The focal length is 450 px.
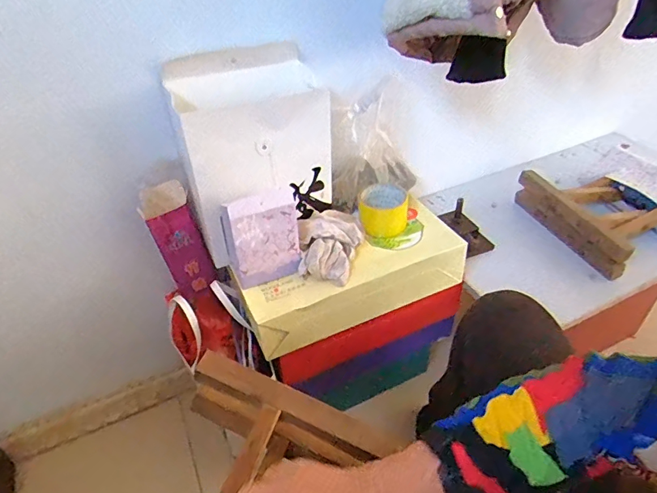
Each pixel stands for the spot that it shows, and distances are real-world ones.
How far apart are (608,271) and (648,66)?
47.9 centimetres

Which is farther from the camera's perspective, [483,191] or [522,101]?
[522,101]

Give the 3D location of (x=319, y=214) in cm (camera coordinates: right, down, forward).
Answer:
(-1.6, -5.4, 75.8)

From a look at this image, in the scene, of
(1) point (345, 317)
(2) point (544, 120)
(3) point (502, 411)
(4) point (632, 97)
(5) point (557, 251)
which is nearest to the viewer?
(3) point (502, 411)

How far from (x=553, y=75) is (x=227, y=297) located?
832 millimetres

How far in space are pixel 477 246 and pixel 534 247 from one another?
0.18 metres

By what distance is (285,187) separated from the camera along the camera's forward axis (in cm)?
70.5

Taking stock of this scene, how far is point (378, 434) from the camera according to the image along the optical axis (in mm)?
471

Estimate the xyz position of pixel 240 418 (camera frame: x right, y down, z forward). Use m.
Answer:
(-0.098, 0.193, 0.507)

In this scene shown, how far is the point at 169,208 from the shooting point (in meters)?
0.73

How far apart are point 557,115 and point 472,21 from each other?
0.83 m

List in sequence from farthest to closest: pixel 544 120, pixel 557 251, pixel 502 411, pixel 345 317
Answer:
pixel 544 120
pixel 557 251
pixel 345 317
pixel 502 411

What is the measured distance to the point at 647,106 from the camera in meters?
1.14

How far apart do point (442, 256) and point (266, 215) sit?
0.30 meters

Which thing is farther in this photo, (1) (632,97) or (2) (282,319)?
(1) (632,97)

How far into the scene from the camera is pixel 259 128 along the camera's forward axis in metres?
0.65

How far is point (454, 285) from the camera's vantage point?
31.96 inches

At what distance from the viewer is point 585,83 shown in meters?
1.01

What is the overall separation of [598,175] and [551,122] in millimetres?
282

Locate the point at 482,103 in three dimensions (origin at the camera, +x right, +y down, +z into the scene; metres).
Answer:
(0.409, -0.379, 1.202)

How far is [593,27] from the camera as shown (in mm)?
744

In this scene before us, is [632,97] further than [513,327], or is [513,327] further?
[632,97]

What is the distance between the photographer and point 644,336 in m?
1.21
